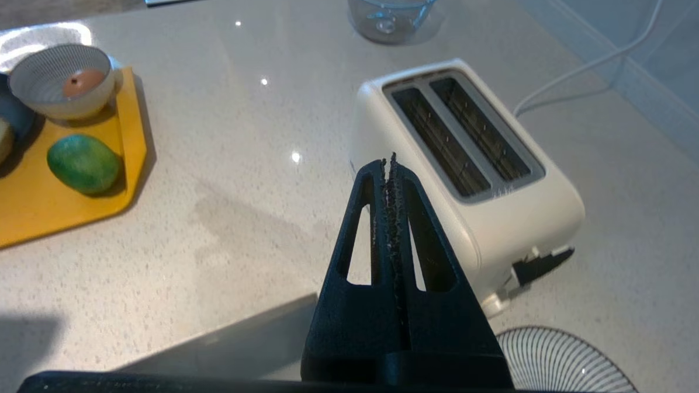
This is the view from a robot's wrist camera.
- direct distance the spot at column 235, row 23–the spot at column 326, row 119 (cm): 27.1
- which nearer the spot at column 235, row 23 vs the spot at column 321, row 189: spot at column 321, row 189
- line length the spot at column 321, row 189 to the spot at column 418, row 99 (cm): 18.1
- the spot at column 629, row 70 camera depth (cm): 59.9
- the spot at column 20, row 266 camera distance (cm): 39.4
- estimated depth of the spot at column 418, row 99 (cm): 34.7
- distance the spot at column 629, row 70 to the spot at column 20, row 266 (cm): 88.1
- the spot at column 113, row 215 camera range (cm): 43.1
